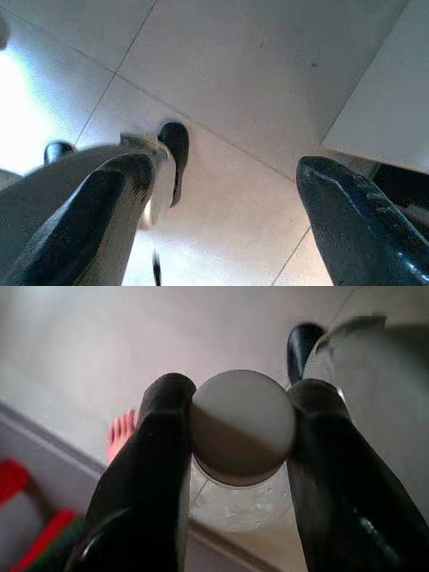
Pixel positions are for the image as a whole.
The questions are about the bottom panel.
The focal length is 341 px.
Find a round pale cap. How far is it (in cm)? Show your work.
Location: (242, 425)
Opposite edges: (243, 370), (243, 486)
Apparent size = 486 - 370 = 116 px
Actual size ~ 2.9 cm
Depth = focal length * actual size / apparent size = 341 * 2.9 / 116 = 8.5 cm
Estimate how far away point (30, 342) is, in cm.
67.9
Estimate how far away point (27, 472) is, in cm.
76.1
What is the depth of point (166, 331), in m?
0.63
